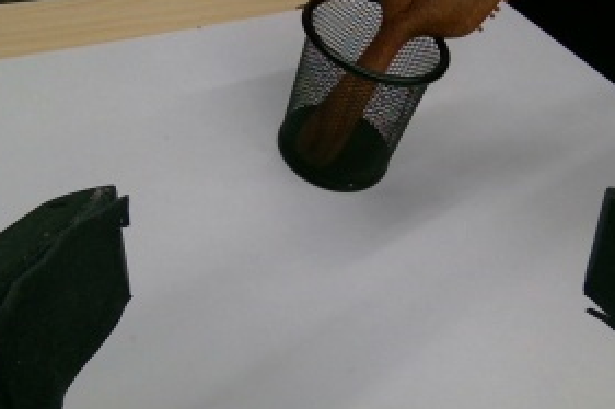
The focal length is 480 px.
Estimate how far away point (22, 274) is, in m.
0.063
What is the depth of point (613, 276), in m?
0.085
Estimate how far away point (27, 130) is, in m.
0.290
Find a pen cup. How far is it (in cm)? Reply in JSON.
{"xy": [333, 84], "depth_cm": 26.4}
